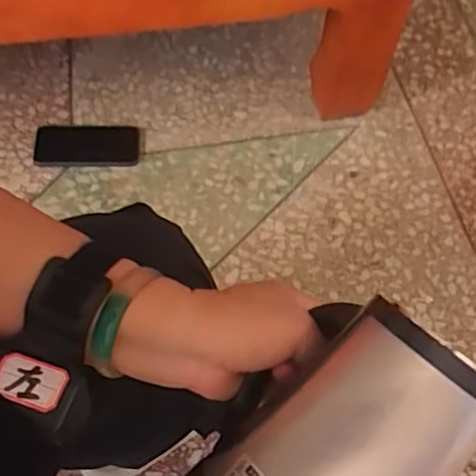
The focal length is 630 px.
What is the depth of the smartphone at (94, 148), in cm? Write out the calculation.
Opposite edges: (33, 146), (142, 145)
Real size across the line of sight ≈ 17.1 cm
Size in pixels = √((142 − 33)² + (146 − 145)²) = 109 px
Distance = focal length × real size / size in pixels = 630 × 17.1 / 109 = 98.8 cm
